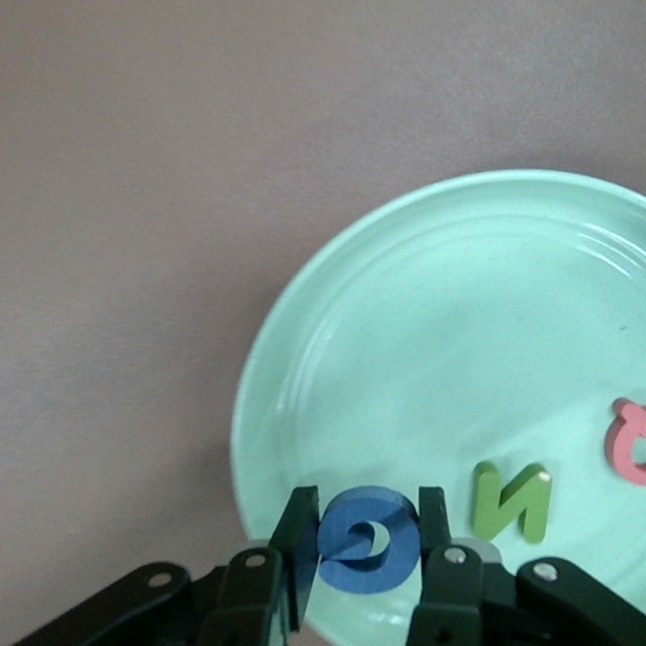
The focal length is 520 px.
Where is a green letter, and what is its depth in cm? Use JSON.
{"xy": [525, 498], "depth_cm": 20.8}
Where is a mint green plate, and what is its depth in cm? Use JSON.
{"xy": [471, 326], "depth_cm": 20.0}
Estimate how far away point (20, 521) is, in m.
0.212
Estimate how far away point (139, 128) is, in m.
0.185
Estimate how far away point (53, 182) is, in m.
0.187
